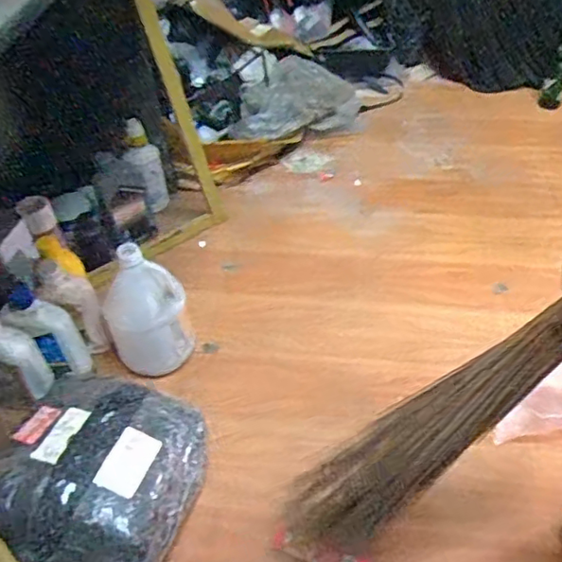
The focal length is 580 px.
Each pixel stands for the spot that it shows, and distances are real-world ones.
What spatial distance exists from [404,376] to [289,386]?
0.713ft

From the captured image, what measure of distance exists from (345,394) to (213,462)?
0.901 ft

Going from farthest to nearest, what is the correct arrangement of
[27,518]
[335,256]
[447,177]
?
[447,177]
[335,256]
[27,518]

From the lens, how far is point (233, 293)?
1214mm

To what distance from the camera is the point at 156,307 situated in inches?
38.44

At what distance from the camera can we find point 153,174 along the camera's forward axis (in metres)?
1.290

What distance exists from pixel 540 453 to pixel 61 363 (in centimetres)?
84.5

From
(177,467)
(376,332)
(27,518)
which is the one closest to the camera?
(27,518)

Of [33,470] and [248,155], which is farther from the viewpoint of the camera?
[248,155]

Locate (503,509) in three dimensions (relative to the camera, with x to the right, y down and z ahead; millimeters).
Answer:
(357, 366, 929)

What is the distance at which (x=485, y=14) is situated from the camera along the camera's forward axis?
1678 millimetres

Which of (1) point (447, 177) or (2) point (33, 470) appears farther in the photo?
(1) point (447, 177)

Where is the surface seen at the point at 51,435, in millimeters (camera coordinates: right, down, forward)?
(-333, 224, 841)

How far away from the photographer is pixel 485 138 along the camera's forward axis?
1.573 metres

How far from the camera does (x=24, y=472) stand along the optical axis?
0.787 m

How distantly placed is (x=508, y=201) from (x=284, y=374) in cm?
71.2

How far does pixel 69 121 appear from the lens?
1.024 m

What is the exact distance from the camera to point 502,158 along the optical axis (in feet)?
4.919

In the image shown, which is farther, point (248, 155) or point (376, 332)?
point (248, 155)

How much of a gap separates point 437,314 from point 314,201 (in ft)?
1.331

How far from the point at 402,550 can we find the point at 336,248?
2.117ft

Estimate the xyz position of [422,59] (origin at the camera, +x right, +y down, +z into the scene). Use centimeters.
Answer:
(43.2, -67.7, 177.1)

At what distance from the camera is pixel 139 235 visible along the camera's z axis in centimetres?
125.1
